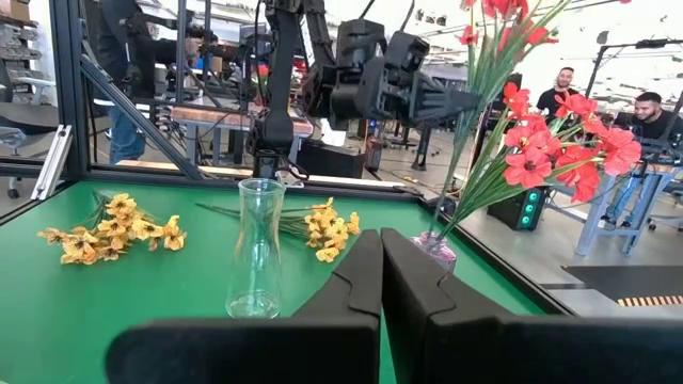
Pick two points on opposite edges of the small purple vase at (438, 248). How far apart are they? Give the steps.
Physical size ≈ 5.3 cm
Edge pixels: (421, 234), (455, 262)
Apparent size = sqrt((455 - 421)^2 + (262 - 234)^2) = 44 px
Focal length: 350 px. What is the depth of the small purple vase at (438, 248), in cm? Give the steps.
Distance = focal length * physical size / apparent size = 350 * 5.3 / 44 = 42.2 cm
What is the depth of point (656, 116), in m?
3.08
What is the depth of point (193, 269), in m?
0.45
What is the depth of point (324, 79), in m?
0.53
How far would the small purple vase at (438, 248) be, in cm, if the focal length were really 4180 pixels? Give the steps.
Distance = focal length * physical size / apparent size = 4180 * 5.3 / 44 = 503.5 cm
